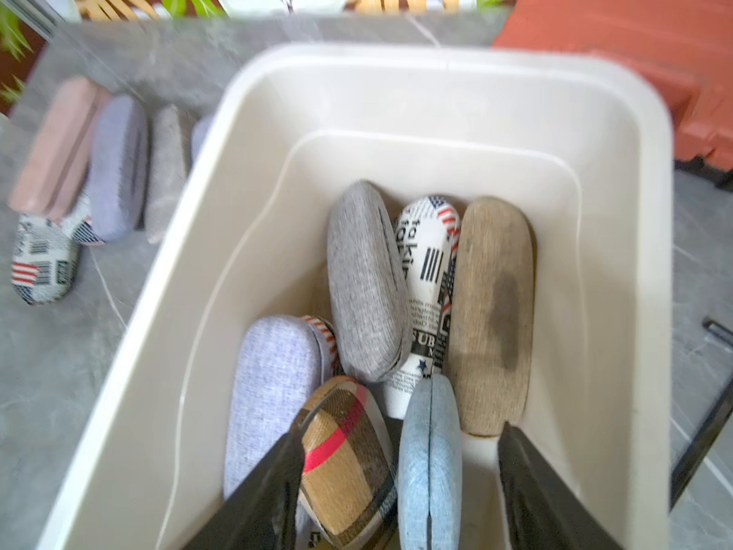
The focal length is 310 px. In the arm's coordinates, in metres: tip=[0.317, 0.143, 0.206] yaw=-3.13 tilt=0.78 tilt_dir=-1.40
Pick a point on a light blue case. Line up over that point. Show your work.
Light blue case: at (429, 467)
Spot straight below the gripper: (413, 422)
Error right in the image ≈ 0.008 m
Error up in the image ≈ -0.018 m
Image right, in the arm's axes = (cos(yaw), sin(yaw)) = (cos(-3.13), sin(-3.13)) = (-1.000, -0.012)
Image up, in the arm's axes = (-sin(yaw), cos(yaw)) = (0.012, -1.000)
Move = error right × image right + error up × image up = 0.008 × (-1.000, -0.012) + (-0.018) × (0.012, -1.000) = (-0.008, 0.018) m
Goal = tip + move = (0.317, 0.143) + (-0.008, 0.018) = (0.309, 0.161) m
Distance to move = √((-0.008)² + 0.018²) = 0.01970 m
Lined up to begin with (within 0.02 m)? 0.01970 < 0.02, so yes
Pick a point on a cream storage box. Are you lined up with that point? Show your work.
Cream storage box: at (620, 199)
Spot straight below the gripper: (413, 422)
Error right in the image ≈ 0.100 m
Error up in the image ≈ 0.095 m
Image right, in the arm's axes = (cos(yaw), sin(yaw)) = (cos(-3.13), sin(-3.13)) = (-1.000, -0.012)
Image up, in the arm's axes = (-sin(yaw), cos(yaw)) = (0.012, -1.000)
Move = error right × image right + error up × image up = 0.100 × (-1.000, -0.012) + 0.095 × (0.012, -1.000) = (-0.099, -0.096) m
Goal = tip + move = (0.317, 0.143) + (-0.099, -0.096) = (0.218, 0.047) m
Distance to move = √((-0.099)² + (-0.096)²) = 0.138 m
Lined up (within 0.02 m)? 0.138 ≥ 0.02, so no
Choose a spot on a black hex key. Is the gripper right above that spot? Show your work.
Black hex key: at (719, 405)
Spot straight below the gripper: (413, 422)
Error right in the image ≈ 0.235 m
Error up in the image ≈ 0.003 m
Image right, in the arm's axes = (cos(yaw), sin(yaw)) = (cos(-3.13), sin(-3.13)) = (-1.000, -0.012)
Image up, in the arm's axes = (-sin(yaw), cos(yaw)) = (0.012, -1.000)
Move = error right × image right + error up × image up = 0.235 × (-1.000, -0.012) + 0.003 × (0.012, -1.000) = (-0.235, -0.006) m
Goal = tip + move = (0.317, 0.143) + (-0.235, -0.006) = (0.082, 0.137) m
Distance to move = √((-0.235)² + (-0.006)²) = 0.235 m
Lined up (within 0.02 m)? 0.235 ≥ 0.02, so no
